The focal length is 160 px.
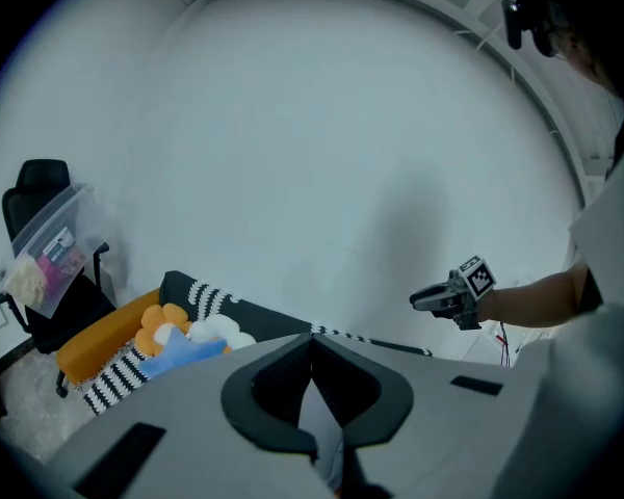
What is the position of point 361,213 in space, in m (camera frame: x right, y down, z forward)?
(0.187, -0.137, 0.577)

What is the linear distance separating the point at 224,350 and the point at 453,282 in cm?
81.8

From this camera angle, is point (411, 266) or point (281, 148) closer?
point (281, 148)

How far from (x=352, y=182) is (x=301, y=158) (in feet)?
0.690

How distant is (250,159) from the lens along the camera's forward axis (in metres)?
0.550

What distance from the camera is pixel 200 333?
0.524 meters

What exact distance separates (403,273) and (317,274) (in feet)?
1.206

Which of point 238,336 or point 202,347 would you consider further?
point 238,336

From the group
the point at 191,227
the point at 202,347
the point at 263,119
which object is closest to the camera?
the point at 202,347

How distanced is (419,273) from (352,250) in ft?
1.095

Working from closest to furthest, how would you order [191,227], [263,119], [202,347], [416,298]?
[416,298]
[202,347]
[263,119]
[191,227]

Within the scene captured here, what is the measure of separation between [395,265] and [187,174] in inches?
39.62

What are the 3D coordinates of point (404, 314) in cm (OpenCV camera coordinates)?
(44.2, 30.9, 66.0)

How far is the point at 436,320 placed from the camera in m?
0.660

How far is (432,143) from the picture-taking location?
494 mm

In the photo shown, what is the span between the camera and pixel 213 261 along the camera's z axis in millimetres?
649

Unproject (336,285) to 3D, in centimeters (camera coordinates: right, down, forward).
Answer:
(10.2, 15.0, 64.2)

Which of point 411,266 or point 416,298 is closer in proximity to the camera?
point 416,298

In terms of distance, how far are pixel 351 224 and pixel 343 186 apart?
0.143m

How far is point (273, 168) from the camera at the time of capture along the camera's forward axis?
55.6cm

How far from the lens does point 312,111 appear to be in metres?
0.500

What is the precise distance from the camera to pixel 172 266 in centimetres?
67.1

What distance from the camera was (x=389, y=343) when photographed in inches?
27.12
